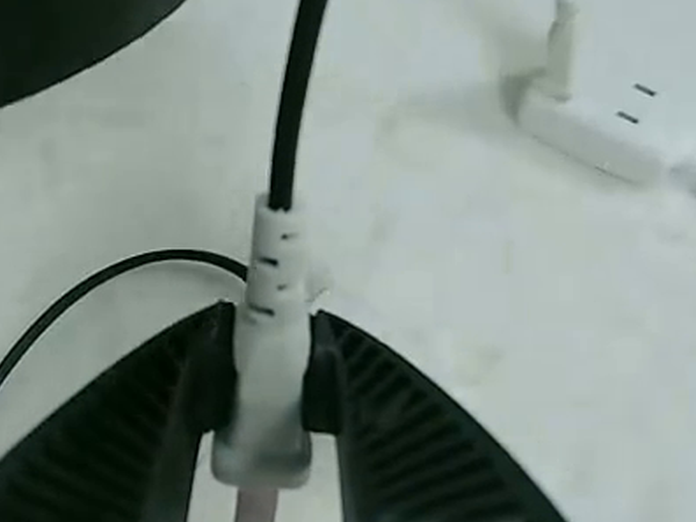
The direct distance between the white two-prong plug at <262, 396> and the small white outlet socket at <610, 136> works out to 7.0 inches.
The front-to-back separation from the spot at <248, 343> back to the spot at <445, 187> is 5.3 inches.
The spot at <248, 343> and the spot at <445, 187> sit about 5.8 inches from each other.
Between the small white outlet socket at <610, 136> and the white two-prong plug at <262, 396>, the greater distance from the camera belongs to the small white outlet socket.
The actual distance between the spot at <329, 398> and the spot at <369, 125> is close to 6.4 inches.
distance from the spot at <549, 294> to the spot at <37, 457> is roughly 7.1 inches
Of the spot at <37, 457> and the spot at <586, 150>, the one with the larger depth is the spot at <586, 150>.
